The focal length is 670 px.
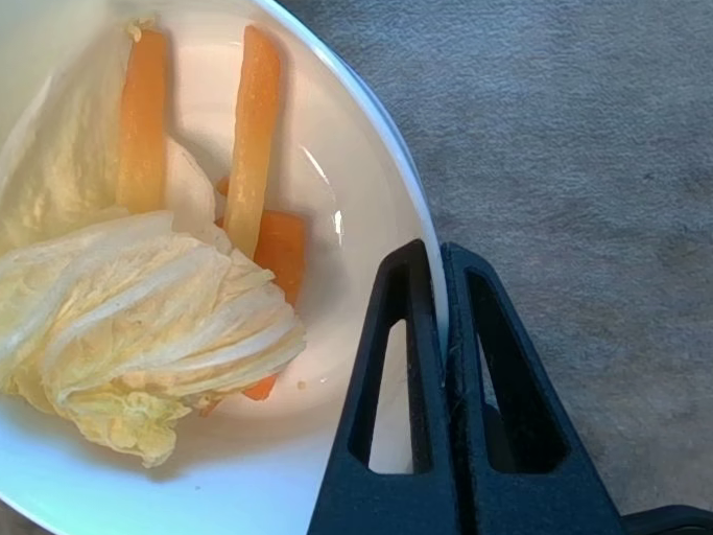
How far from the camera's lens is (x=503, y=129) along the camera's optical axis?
75.4cm

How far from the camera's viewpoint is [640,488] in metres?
0.84

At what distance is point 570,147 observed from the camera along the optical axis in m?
0.75

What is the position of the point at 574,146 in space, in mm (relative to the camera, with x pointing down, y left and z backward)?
(-134, -244, -748)

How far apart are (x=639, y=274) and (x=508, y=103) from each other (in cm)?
25.1

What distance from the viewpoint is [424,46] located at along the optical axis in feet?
2.39

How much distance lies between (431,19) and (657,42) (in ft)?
0.78

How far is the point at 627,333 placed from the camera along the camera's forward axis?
797mm

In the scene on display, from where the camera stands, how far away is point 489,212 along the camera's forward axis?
2.579 ft

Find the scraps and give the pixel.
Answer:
(128,316)

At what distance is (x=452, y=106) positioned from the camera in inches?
29.17

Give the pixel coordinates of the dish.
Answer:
(54, 451)

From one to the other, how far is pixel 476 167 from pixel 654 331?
0.954 ft

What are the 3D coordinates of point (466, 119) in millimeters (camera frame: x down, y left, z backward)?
(-162, -121, -744)

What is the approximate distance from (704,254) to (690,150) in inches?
4.75

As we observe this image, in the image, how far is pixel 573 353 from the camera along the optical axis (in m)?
0.82
